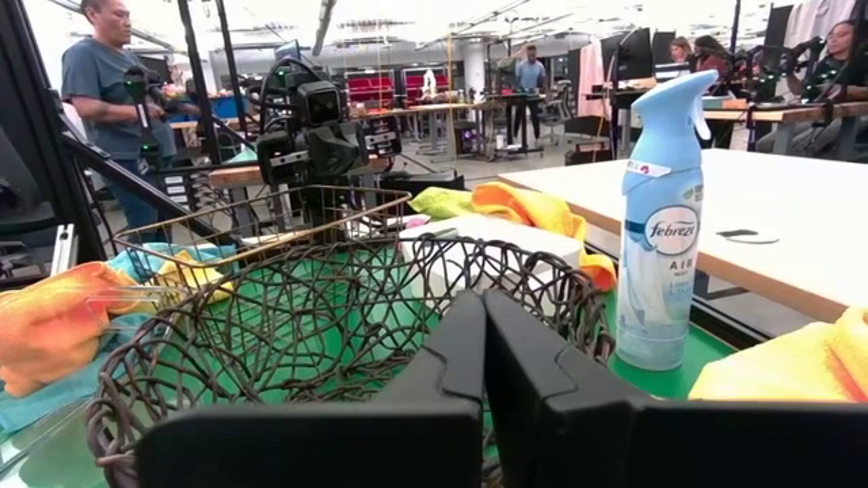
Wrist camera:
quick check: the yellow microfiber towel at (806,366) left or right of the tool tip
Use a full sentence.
To grasp the yellow microfiber towel at (806,366), the jaws have to slide right.
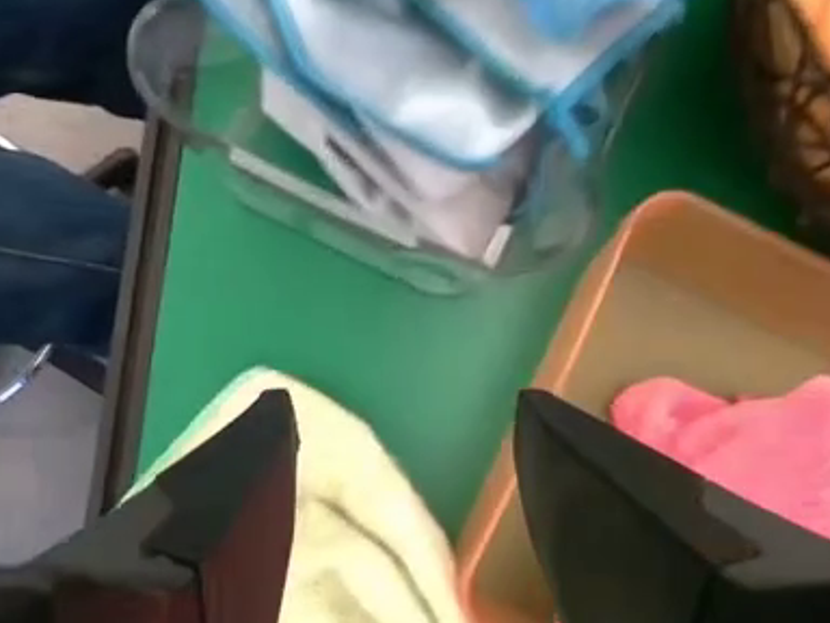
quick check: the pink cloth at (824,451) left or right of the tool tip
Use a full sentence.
To grasp the pink cloth, the jaws have to slide right.
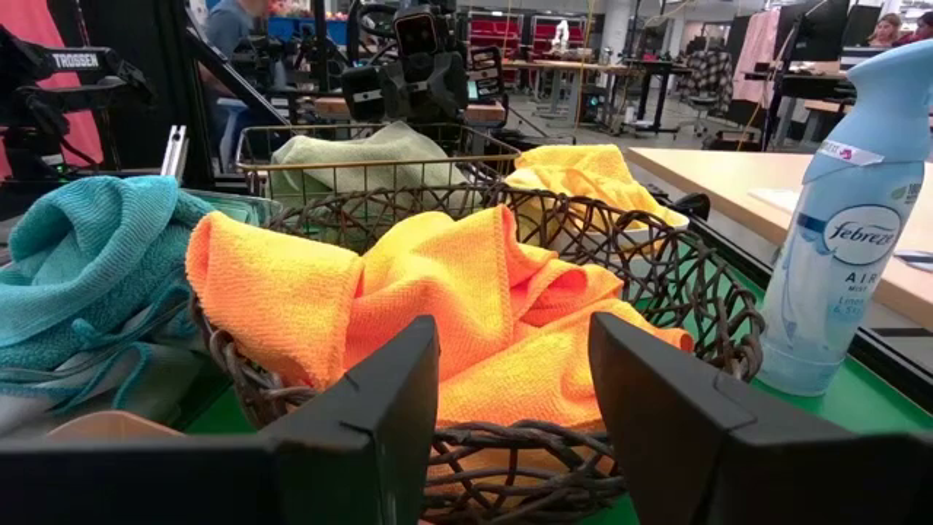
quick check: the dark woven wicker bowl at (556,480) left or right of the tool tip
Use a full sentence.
To grasp the dark woven wicker bowl, the jaws have to slide right.
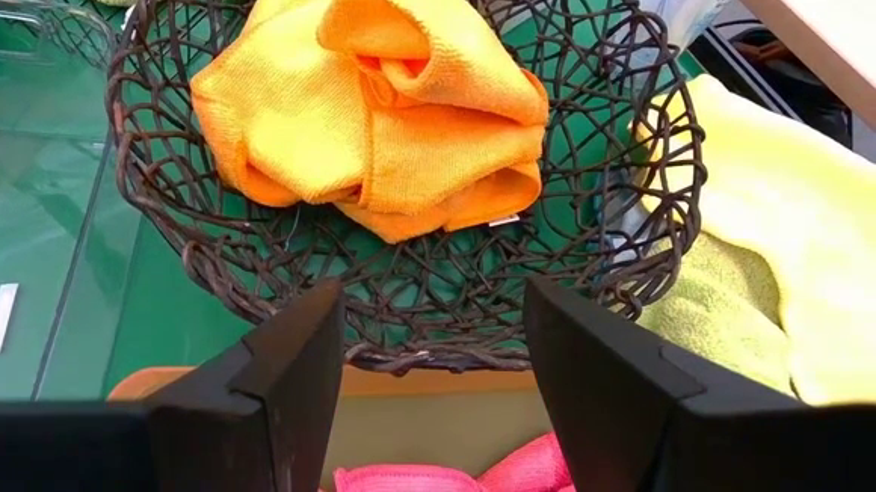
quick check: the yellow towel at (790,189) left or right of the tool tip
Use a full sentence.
To grasp the yellow towel at (790,189), the jaws have to slide right.
